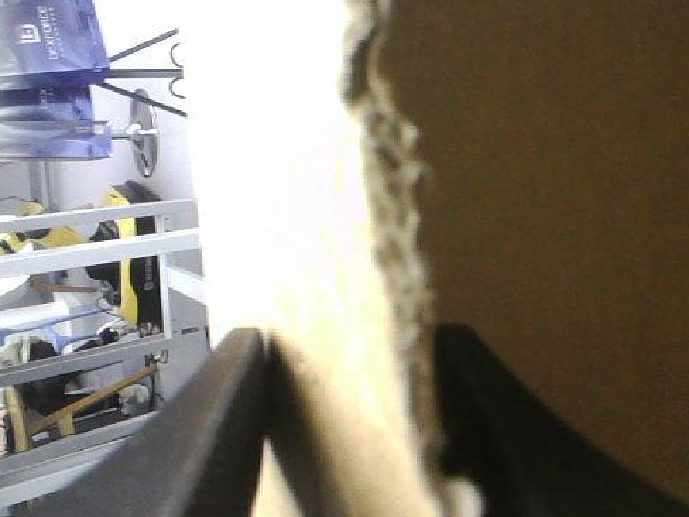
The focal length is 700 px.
Tell me the distance from the viewpoint to the spot at x=69, y=74.
Answer:
247.9cm from the camera.
At what distance from the camera does the spot at x=298, y=342 appear?
Answer:
About 10.4cm.
The spot at x=180, y=175 is less than 200cm from camera, true? (yes/no)
Answer:
no
depth from camera for the spot at x=304, y=360
Answer:
Roughly 10.4cm.
What distance separates the spot at x=276, y=435 from the camera?
Answer:
About 12.1cm.
Give me the direct distance from the spot at x=55, y=328 to the spot at x=271, y=516.
Answer:
435.0cm
